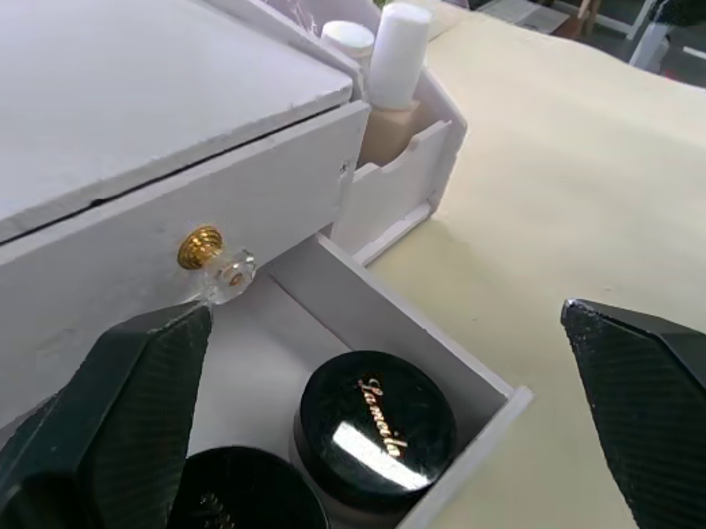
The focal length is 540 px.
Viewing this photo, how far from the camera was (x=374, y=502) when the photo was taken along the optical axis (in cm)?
15.9

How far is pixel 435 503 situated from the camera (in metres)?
0.149

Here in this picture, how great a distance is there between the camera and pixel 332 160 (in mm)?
181

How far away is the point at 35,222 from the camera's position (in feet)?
0.360

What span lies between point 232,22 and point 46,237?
0.406 ft

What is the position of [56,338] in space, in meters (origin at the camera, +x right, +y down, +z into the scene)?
(-0.069, 0.017, 0.121)

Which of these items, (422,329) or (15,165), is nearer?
(15,165)

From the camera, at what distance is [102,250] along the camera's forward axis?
0.119m

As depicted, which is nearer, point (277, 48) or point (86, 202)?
point (86, 202)

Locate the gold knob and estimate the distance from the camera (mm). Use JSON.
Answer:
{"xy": [208, 253], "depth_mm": 146}

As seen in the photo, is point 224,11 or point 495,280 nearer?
point 224,11

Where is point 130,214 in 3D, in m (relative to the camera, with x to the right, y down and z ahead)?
(-0.051, -0.011, 0.120)

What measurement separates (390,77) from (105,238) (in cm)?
17.4

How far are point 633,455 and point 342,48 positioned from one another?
0.229 m

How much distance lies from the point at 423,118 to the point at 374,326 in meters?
0.140

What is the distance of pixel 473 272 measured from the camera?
0.303m

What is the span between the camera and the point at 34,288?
0.110 metres

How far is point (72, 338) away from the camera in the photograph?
12.5 centimetres
